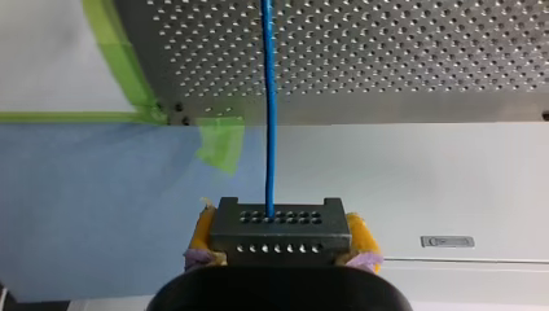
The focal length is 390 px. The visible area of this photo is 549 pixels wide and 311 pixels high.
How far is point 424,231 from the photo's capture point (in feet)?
3.080

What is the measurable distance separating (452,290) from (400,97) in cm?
71.5

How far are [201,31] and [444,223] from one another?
75.4 centimetres

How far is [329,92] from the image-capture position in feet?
1.691

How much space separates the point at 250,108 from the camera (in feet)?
1.814

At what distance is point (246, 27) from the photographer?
44.5 centimetres

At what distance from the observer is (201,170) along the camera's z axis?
0.743 meters

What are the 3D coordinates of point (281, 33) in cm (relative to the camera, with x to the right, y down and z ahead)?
(0.6, -15.2, 44.4)

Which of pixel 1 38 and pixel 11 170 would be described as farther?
pixel 11 170

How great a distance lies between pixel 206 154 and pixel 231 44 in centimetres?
18.9

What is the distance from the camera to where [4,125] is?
0.651 meters

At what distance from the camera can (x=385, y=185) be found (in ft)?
2.752

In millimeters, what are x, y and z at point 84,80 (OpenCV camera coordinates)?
(-263, -117, 538)

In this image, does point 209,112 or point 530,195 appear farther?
point 530,195

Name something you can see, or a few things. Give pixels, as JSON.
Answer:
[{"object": "dark grey connector", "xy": [279, 230]}]

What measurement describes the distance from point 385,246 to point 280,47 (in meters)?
0.636

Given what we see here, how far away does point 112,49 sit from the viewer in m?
0.484

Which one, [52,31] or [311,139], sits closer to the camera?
[52,31]
